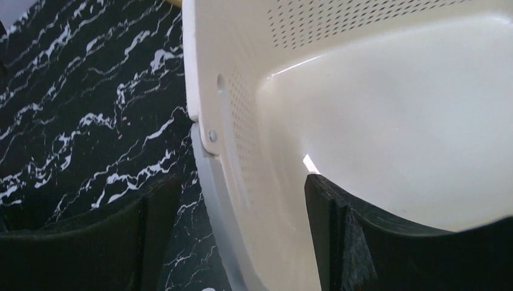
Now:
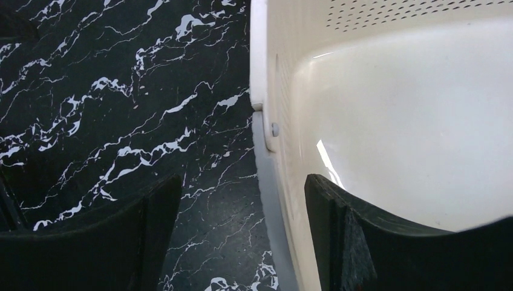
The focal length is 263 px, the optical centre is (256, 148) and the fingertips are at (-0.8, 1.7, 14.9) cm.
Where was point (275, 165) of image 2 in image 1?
[219, 167]
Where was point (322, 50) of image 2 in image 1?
[280, 67]
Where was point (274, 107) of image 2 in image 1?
[215, 117]
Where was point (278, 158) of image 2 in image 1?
[221, 161]
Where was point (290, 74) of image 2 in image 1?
[252, 92]
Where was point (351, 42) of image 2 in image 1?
[305, 56]
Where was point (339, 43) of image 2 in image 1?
[293, 59]
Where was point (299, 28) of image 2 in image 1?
[249, 51]
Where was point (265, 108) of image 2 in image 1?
[200, 119]
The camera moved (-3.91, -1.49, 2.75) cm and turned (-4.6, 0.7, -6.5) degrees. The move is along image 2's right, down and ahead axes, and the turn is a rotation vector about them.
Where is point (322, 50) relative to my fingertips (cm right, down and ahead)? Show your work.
Match in image 1: (280, 67)
Lens distortion: small
Corrected for the turn = (280, 67) rotated by (4.6, -0.7, 6.5) degrees = (288, 47)
Shift in x = 288 - 322 = -34 px
Pixels from centre = 288 - 256 = 32 px
Depth = (focal length × move right - pixels from centre × move ahead) / shift = (263 × (-3.91) - 32 × 2.75) / (-34) = (-1028.33 - 88) / (-34) = -1116.33 / (-34) = 32.8 cm
Right of the camera = (x - centre x) × depth / focal length = (322 - 256) × 32.8 / 263 = 8.2 cm
Down from the camera = (y - centre y) × depth / focal length = (50 - 148) × 32.8 / 263 = -12.2 cm
Offset = (right, down, depth) - fingertips = (8.2, -12.2, 32.8) - (-0.8, 1.7, 14.9) = (9.0, -13.9, 17.9) cm
Is that point where the fingertips would close? no
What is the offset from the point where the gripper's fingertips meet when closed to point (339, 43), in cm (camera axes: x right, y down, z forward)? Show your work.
Match in image 1: (293, 59)
Lens distortion: small
Corrected for the turn = (293, 59) rotated by (4.6, -0.7, 6.5) degrees = (302, 40)
Shift in x = 302 - 339 = -37 px
Pixels from centre = 302 - 256 = 46 px
Depth = (focal length × move right - pixels from centre × move ahead) / shift = (263 × (-3.91) - 46 × 2.75) / (-37) = (-1028.33 - 126.5) / (-37) = -1154.83 / (-37) = 31.2 cm
Right of the camera = (x - centre x) × depth / focal length = (339 - 256) × 31.2 / 263 = 9.8 cm
Down from the camera = (y - centre y) × depth / focal length = (43 - 148) × 31.2 / 263 = -12.5 cm
Offset = (right, down, depth) - fingertips = (9.8, -12.5, 31.2) - (-0.8, 1.7, 14.9) = (10.6, -14.2, 16.3) cm
Is that point where the fingertips would close? no
